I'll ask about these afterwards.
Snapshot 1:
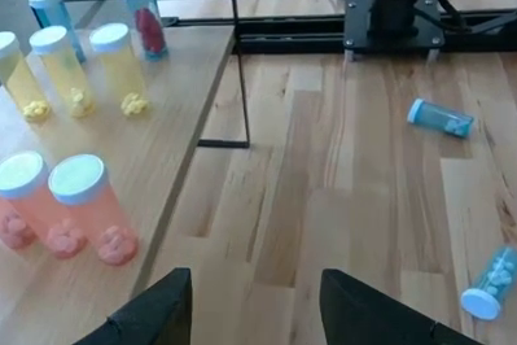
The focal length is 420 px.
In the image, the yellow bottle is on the left.
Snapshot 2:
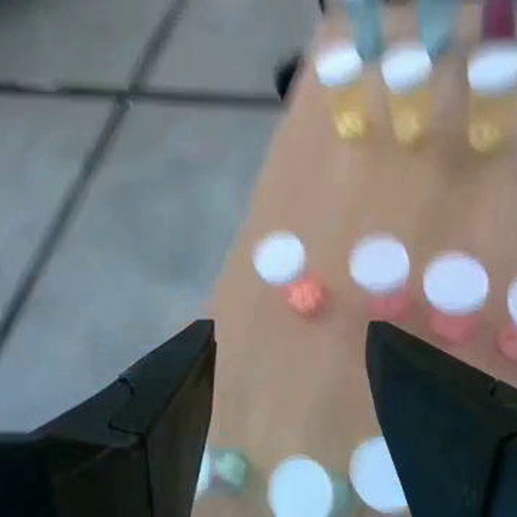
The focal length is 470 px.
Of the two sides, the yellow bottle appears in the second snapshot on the right.
